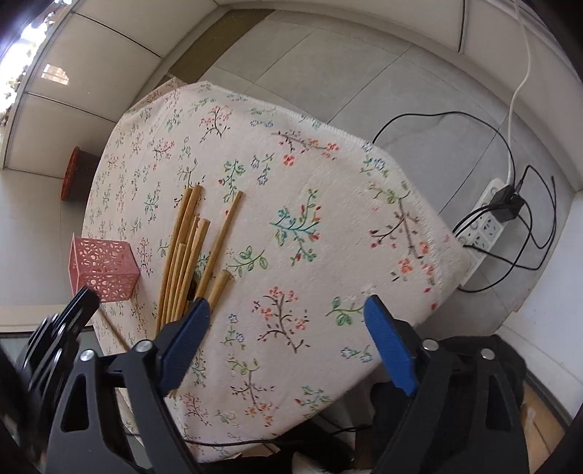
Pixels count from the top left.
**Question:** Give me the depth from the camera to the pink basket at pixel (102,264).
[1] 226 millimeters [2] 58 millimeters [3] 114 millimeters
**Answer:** [1]

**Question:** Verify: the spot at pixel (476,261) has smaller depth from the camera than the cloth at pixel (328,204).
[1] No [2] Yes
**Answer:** [1]

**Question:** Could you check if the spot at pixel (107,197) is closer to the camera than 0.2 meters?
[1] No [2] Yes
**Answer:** [1]

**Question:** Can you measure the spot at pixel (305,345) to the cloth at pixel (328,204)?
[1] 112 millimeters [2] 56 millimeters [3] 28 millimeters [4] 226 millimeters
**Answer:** [1]

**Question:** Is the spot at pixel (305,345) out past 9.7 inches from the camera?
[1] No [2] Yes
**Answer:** [1]

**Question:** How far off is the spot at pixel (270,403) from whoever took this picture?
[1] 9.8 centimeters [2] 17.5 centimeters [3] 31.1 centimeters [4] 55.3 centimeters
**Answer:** [2]

